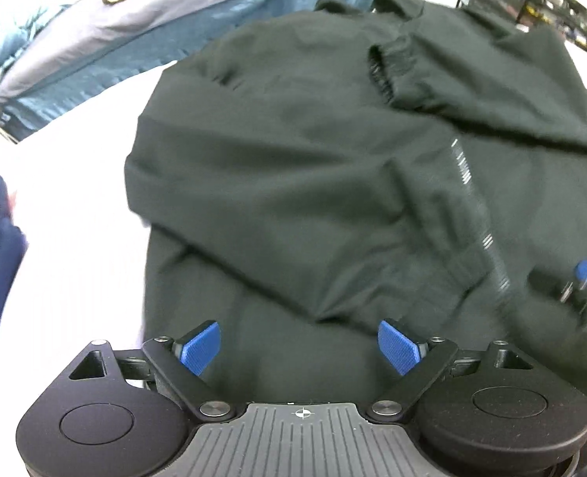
The distance from the camera to pixel (227,52) is 27 cm.
The distance from the camera to pixel (529,271) is 19 cm.
The distance from the camera to pixel (183,174) is 20 cm.
The distance from the camera to pixel (296,19) is 30 cm.
The distance from the camera to the white worktop at (74,223) is 27 cm.
